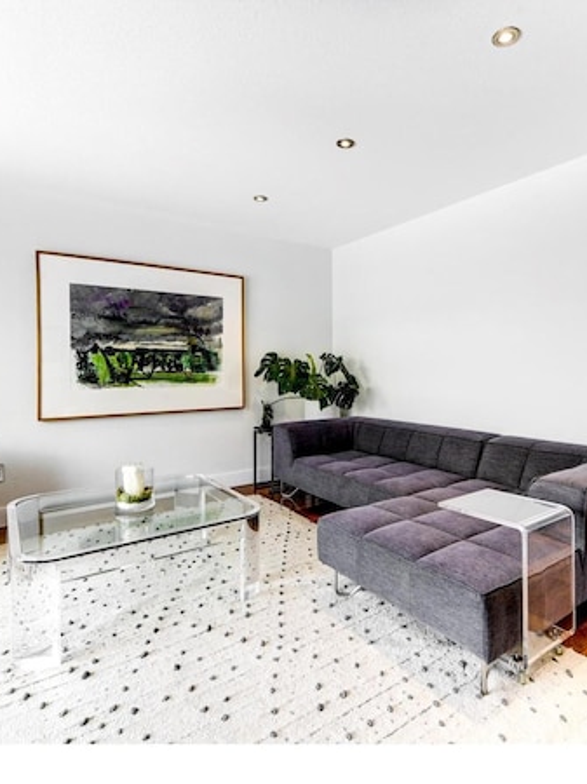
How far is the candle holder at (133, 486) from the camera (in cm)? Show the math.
Endpoints: (134, 463), (134, 514)
Actual size ≈ 26.6 cm
Apparent size = 514 - 463 = 51 px
Focal length ≈ 470 px
Depth = focal length * actual size / apparent size = 470 * 26.6 / 51 = 245.1 cm
